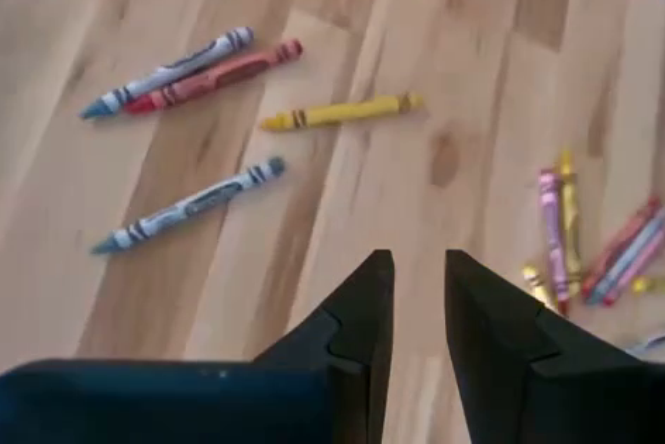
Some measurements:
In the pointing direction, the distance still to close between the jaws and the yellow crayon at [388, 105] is 6.5 inches.
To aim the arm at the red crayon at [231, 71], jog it 3.4 inches to the left and 1.4 inches up.
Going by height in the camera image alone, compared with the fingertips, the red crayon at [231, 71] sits higher.
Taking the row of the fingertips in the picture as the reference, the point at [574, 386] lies below it.
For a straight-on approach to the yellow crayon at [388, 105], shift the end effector 0.3 inches to the left and 0.6 inches up.
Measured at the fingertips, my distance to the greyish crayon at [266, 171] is 5.7 inches.
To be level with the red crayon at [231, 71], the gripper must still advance 5.7 inches.
